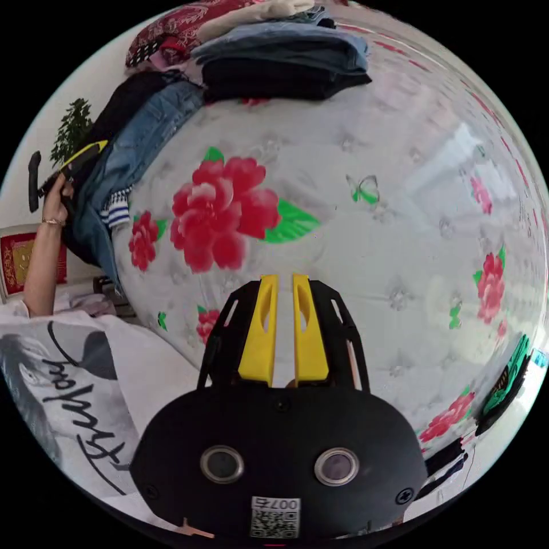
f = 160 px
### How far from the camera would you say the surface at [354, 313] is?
230 millimeters

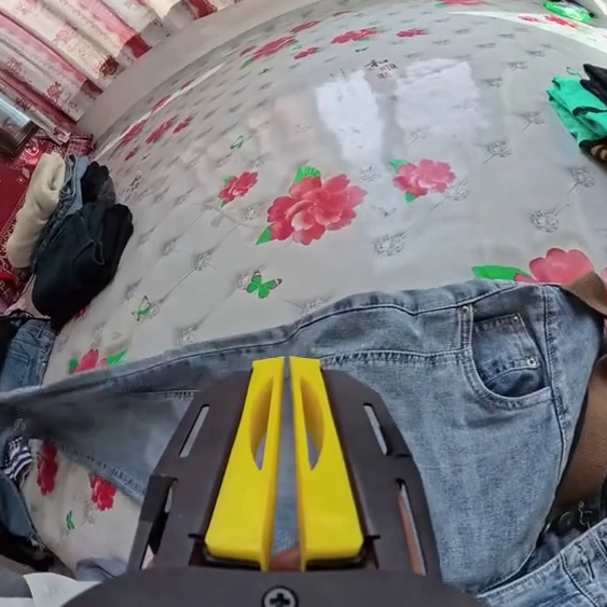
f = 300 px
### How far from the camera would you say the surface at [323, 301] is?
383 millimeters

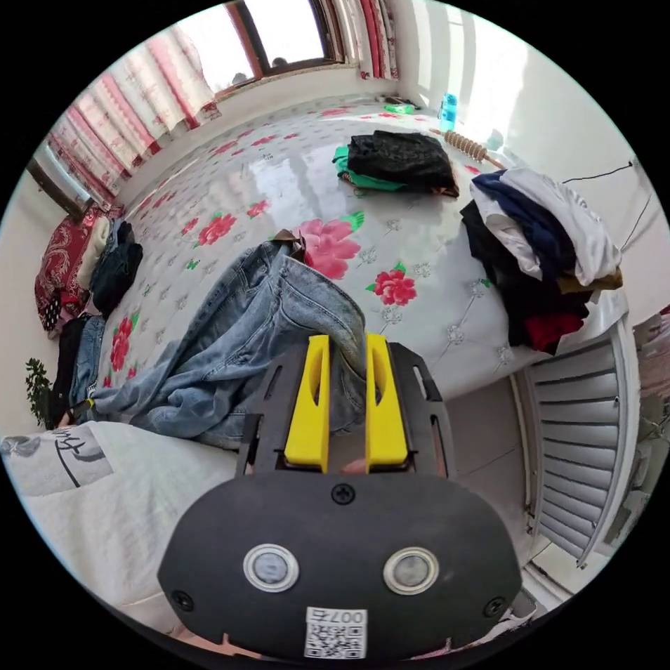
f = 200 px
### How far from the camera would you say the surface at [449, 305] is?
364 millimeters

